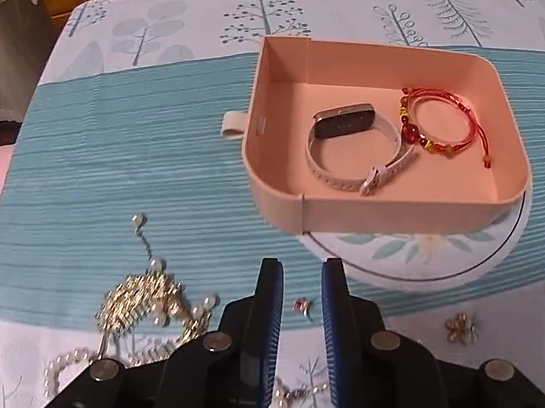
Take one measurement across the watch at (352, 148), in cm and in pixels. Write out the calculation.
Real size ≈ 6.5 cm
Edges: (316, 112), (386, 182)
Apparent size = √((386 - 316)² + (182 - 112)²) = 99 px
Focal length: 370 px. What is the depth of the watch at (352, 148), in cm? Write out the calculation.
Depth = focal length · real size / apparent size = 370 · 6.5 / 99 = 24.3 cm
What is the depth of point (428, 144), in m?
0.257
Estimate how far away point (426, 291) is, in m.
0.211
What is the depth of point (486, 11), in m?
0.375
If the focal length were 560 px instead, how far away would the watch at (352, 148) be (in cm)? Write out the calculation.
Depth = focal length · real size / apparent size = 560 · 6.5 / 99 = 36.8 cm
